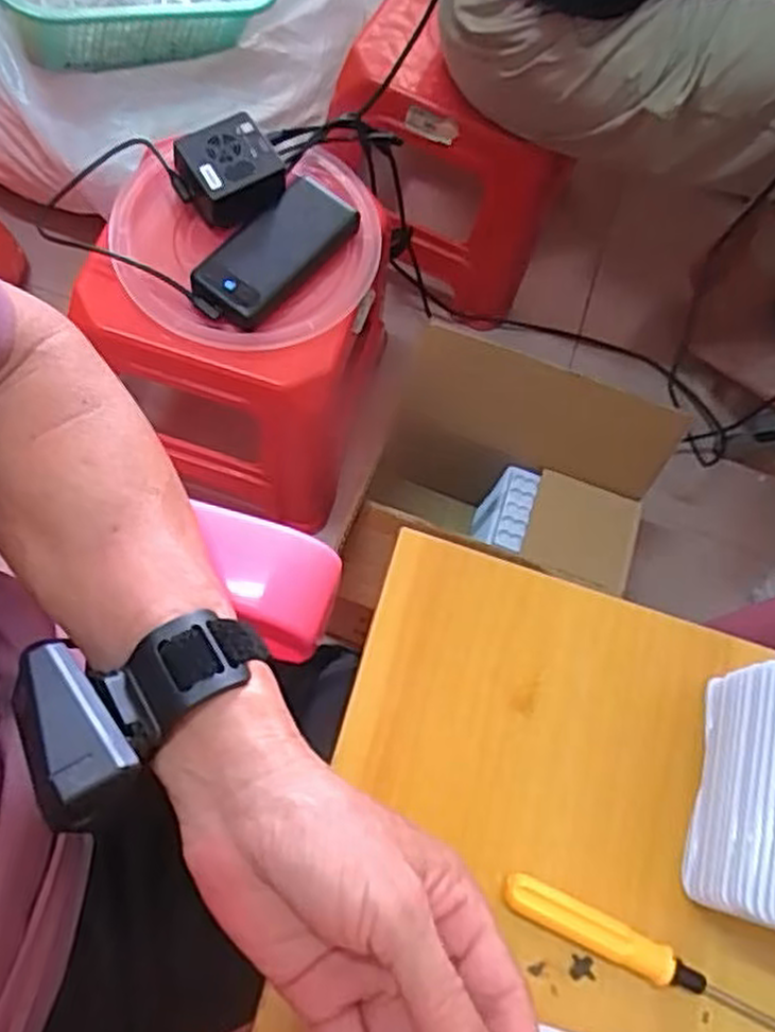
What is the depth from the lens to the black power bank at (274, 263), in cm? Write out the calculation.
Opposite edges: (208, 316), (336, 196)
Real size across the view ≈ 15.5 cm
Size in pixels = √((336 - 208)² + (316 - 196)²) = 175 px
Focal length ≈ 820 px
Distance from the camera = focal length × real size / size in pixels = 820 × 15.5 / 175 = 72.6 cm
